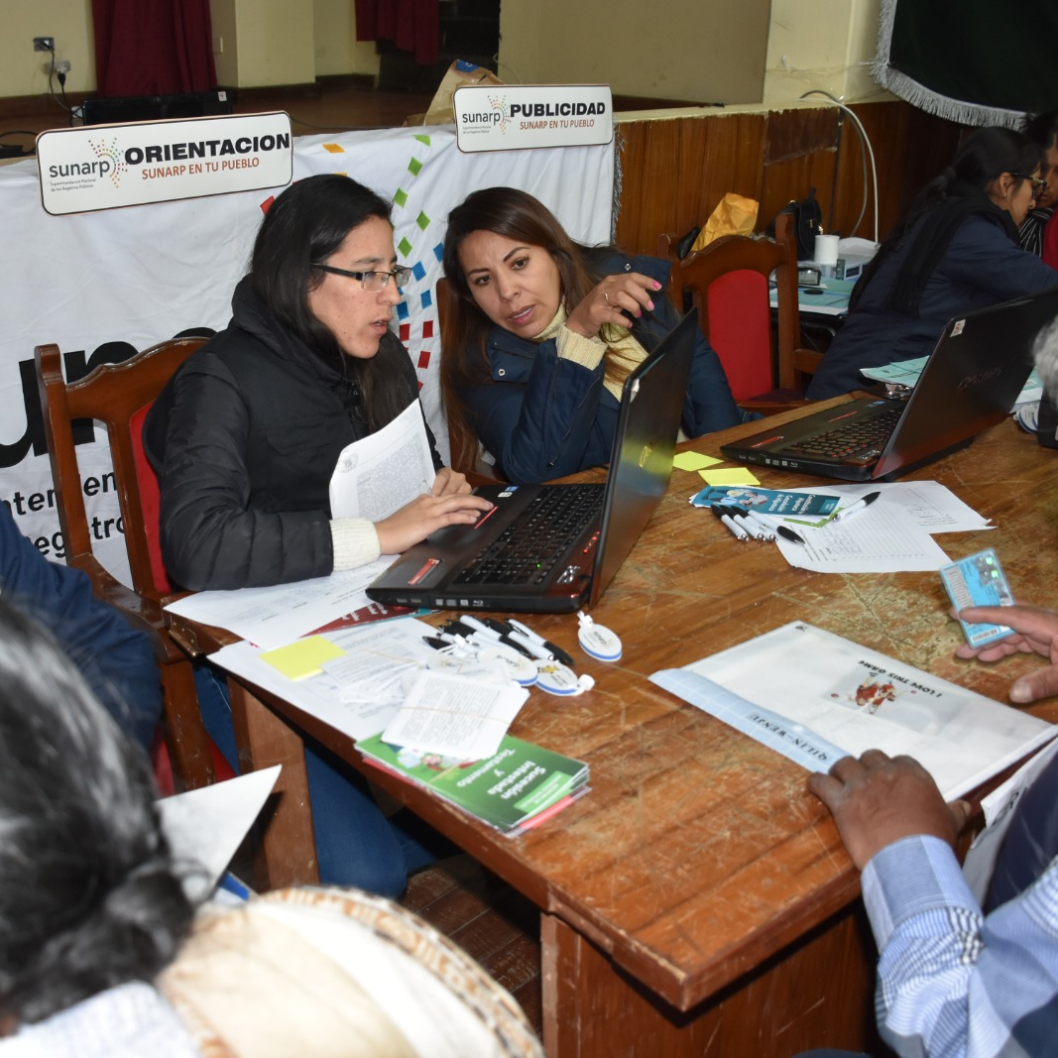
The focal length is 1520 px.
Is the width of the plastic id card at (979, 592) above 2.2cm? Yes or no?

Yes

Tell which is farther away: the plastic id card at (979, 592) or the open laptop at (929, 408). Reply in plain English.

Of the plastic id card at (979, 592) and the open laptop at (929, 408), the one farther from the camera is the open laptop.

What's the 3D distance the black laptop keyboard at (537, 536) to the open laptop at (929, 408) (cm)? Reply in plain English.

The actual distance between the black laptop keyboard at (537, 536) and the open laptop at (929, 408) is close to 44cm.

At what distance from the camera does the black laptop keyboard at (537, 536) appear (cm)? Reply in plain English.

The estimated depth of the black laptop keyboard at (537, 536) from the camera is 144cm.

